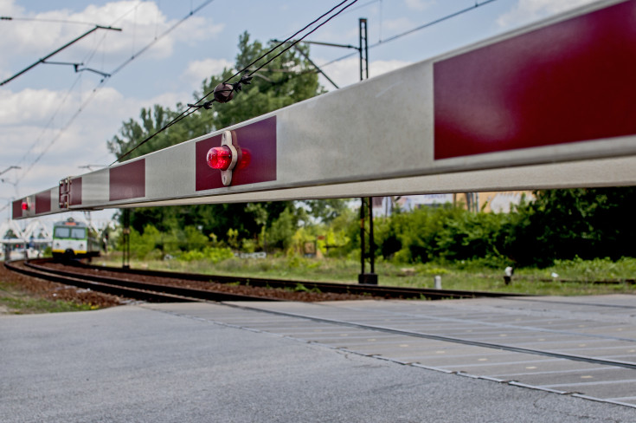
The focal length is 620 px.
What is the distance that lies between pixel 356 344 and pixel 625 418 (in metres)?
3.57

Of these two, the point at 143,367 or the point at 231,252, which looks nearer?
the point at 143,367

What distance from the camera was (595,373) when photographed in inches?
229

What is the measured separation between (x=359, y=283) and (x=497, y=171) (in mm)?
17190

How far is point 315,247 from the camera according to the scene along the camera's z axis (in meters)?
45.4

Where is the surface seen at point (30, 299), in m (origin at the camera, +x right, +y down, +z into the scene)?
(-7.11, 2.17, 15.28)

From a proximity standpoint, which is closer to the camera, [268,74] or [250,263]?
[250,263]

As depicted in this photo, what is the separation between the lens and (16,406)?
500 centimetres

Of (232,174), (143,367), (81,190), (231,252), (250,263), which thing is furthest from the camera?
(231,252)

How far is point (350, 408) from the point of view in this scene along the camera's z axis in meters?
4.83

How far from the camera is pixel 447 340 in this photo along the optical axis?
308 inches

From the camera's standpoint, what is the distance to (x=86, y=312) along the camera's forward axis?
11.4 m

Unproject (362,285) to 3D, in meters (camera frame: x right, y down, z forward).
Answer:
(1.27, 2.08, 17.36)

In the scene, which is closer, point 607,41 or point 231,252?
point 607,41

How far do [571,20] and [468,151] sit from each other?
40 centimetres

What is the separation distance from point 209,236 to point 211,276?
2614 centimetres

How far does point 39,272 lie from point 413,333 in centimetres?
2333

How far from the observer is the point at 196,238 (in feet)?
152

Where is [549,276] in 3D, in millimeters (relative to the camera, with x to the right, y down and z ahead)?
(7852, 2191, 20984)

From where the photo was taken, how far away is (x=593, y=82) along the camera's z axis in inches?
56.6

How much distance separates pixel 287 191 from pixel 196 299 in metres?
11.7

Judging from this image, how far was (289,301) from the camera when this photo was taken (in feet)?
43.5

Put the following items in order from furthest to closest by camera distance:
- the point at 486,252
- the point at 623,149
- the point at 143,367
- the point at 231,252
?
1. the point at 231,252
2. the point at 486,252
3. the point at 143,367
4. the point at 623,149
